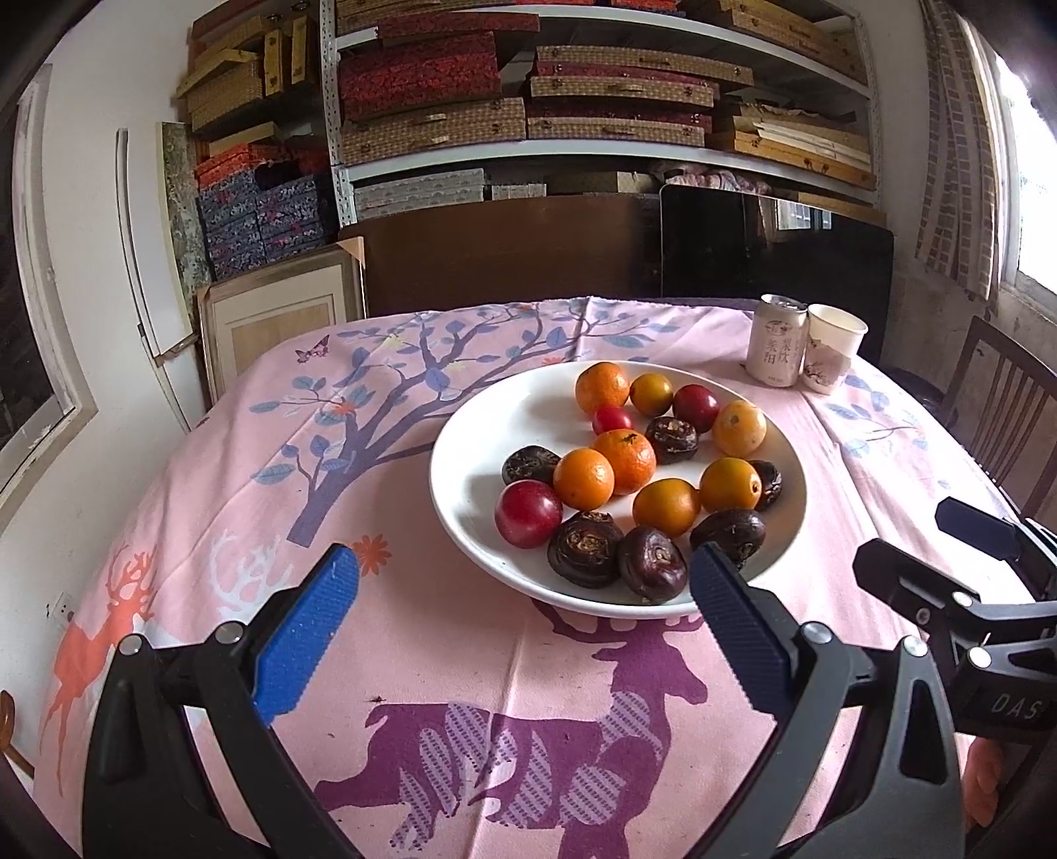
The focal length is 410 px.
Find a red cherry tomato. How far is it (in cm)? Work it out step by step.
Position in the image: (529, 513)
Edges: (507, 542), (548, 484)
Size in pixels = sqrt((548 - 507)^2 + (542 - 484)^2) = 71 px
Real size ≈ 3.9 cm
Depth = focal length * real size / size in pixels = 410 * 3.9 / 71 = 22.5 cm
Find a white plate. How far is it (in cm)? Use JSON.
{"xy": [463, 463], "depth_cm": 28.1}
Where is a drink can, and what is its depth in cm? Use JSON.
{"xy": [778, 341], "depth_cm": 35.0}
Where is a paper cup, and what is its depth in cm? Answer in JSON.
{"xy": [834, 347], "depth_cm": 32.2}
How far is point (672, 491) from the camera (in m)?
0.217
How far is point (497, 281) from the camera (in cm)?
111.2
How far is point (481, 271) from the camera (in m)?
1.098
